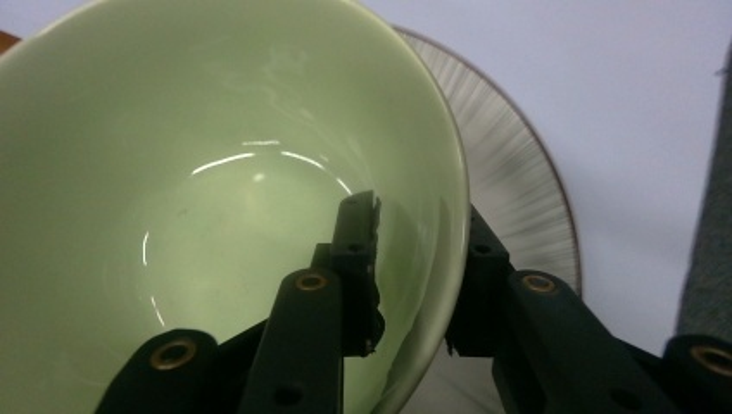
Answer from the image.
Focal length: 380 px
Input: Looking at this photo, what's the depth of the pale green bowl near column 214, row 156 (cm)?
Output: 12.9 cm
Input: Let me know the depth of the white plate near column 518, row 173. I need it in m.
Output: 0.121 m
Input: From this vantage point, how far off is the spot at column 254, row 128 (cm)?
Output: 12.3 cm
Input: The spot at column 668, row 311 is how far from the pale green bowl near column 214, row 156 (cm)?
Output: 16.3 cm
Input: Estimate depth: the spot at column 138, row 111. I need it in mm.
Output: 108 mm
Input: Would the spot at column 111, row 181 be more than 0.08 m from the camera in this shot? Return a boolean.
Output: true
